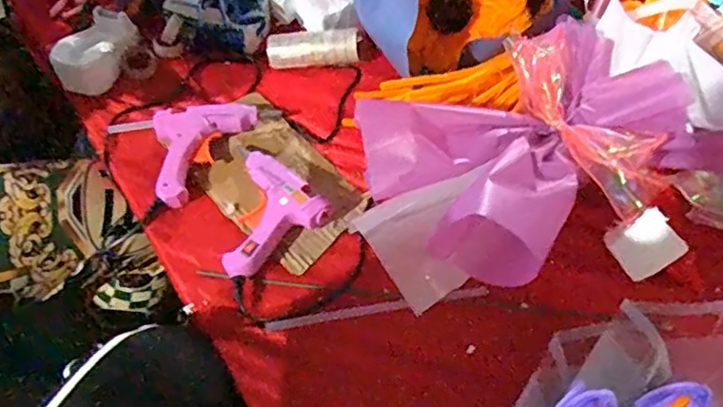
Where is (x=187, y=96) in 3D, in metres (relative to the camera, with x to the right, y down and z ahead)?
(-0.189, -0.117, 0.651)

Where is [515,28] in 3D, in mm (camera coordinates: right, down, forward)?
(155, -178, 604)

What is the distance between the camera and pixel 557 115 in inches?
19.34

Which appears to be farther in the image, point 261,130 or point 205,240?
point 261,130

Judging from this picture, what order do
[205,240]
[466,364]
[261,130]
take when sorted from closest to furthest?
1. [466,364]
2. [205,240]
3. [261,130]

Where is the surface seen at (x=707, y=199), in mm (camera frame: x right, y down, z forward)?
(300, -4, 518)

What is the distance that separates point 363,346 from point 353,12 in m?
0.361

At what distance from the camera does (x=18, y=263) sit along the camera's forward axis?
0.595 meters

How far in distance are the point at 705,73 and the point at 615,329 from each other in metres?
0.220

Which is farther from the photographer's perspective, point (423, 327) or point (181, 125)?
point (181, 125)

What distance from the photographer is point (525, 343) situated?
0.490m

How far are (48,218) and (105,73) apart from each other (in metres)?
0.174

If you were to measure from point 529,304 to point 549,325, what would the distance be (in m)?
0.023

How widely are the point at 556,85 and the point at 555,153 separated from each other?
68 mm

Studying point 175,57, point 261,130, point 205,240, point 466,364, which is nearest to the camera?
point 466,364

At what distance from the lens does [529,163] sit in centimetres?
44.3

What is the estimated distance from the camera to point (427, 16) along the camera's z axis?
0.599 m

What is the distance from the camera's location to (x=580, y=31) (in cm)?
52.7

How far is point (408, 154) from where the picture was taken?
19.18 inches

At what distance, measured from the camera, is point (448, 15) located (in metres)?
0.605

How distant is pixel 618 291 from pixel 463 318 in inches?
5.16

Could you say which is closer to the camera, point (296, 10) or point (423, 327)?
point (423, 327)

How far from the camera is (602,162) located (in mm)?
463
